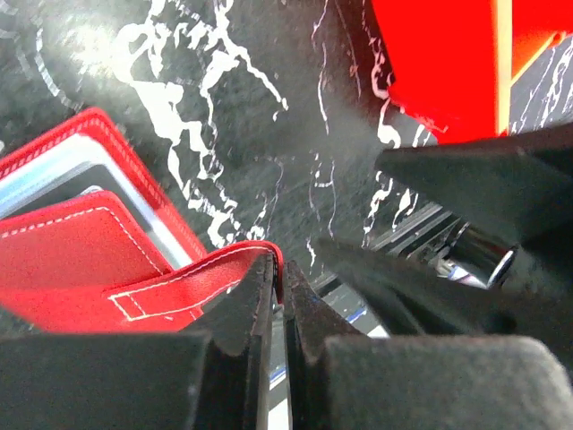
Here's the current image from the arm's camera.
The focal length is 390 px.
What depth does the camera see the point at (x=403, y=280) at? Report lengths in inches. ~5.2 in
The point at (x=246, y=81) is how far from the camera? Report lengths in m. ~0.184 m
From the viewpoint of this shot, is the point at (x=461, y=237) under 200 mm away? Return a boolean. false
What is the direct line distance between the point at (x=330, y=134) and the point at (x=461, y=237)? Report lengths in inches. ~10.2 in
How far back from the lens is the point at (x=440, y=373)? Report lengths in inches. ~1.2 in
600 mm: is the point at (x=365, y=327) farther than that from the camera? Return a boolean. false
